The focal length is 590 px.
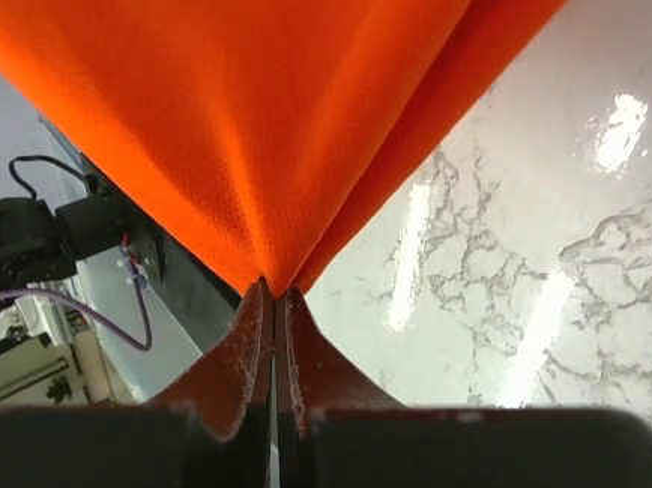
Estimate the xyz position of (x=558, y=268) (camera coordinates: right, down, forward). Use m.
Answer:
(0.081, 0.008, 0.212)

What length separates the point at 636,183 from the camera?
0.18 metres

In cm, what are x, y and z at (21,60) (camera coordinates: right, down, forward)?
(-9.4, -5.6, 17.2)

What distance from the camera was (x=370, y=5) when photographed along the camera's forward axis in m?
0.14

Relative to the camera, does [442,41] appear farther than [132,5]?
No

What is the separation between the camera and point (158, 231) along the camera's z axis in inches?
22.06

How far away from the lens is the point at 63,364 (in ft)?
19.67

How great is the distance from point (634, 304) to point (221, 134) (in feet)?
0.46

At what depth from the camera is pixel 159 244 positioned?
569 millimetres

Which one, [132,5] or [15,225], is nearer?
[132,5]

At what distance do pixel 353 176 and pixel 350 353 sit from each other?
0.23m

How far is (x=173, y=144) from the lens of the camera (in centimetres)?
14.9

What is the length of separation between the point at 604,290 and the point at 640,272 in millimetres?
15

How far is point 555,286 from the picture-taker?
0.21 meters

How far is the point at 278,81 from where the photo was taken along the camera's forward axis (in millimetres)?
145

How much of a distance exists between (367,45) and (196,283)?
1.373 feet

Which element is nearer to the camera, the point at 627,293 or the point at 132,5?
the point at 132,5
